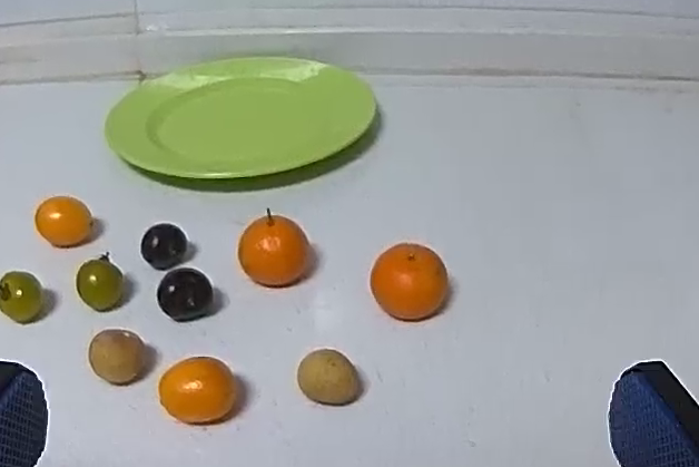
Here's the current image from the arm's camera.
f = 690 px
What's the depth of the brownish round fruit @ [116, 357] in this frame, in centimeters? 31.3
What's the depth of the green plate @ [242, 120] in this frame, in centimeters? 57.1
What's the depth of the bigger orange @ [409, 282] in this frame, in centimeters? 34.7
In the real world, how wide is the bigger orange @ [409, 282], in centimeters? 4.1
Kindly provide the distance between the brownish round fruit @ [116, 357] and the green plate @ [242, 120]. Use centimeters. 29.0
